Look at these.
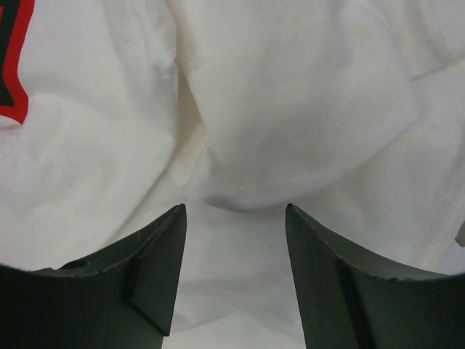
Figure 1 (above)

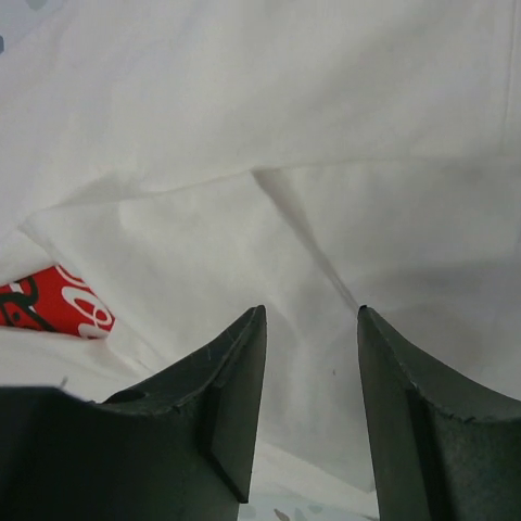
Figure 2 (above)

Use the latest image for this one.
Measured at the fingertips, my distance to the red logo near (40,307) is 22 centimeters.
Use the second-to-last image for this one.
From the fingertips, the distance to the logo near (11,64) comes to 19 centimeters.
